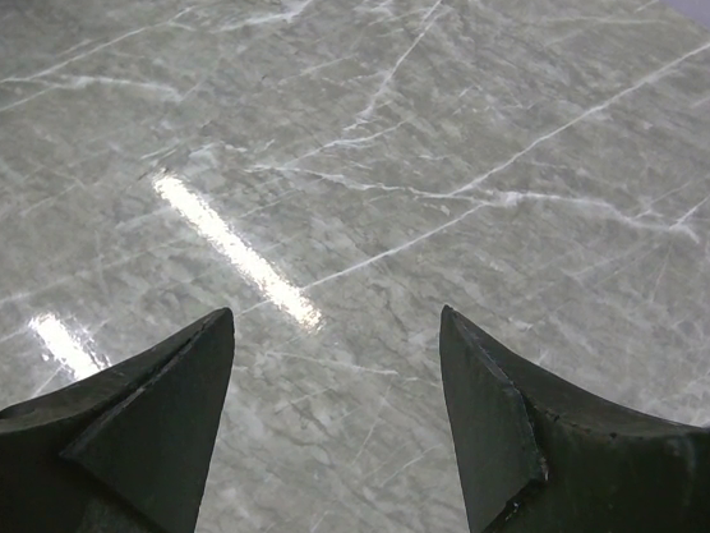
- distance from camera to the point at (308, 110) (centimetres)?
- approximately 42.9 cm
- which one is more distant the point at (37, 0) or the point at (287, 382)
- the point at (37, 0)
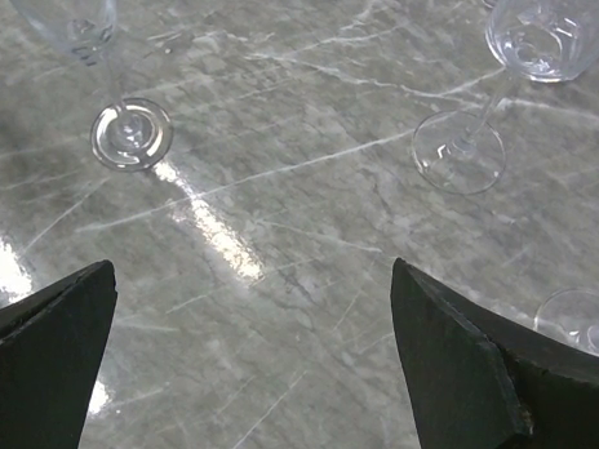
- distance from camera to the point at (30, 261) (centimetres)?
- approximately 35.8 cm
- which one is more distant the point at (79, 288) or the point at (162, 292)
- the point at (162, 292)
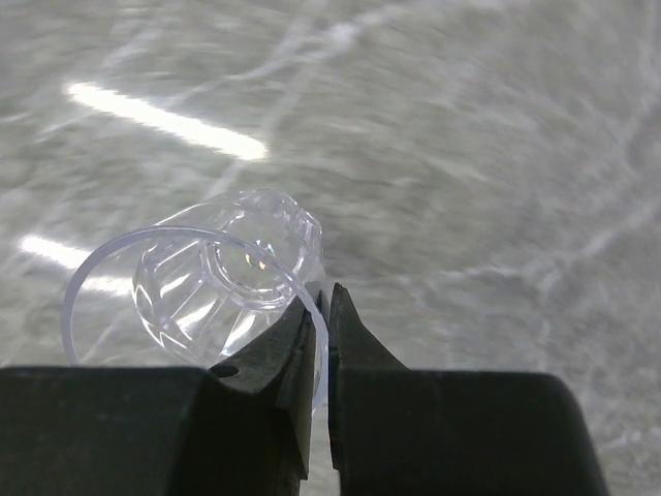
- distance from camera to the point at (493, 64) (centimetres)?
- approximately 26.7 cm
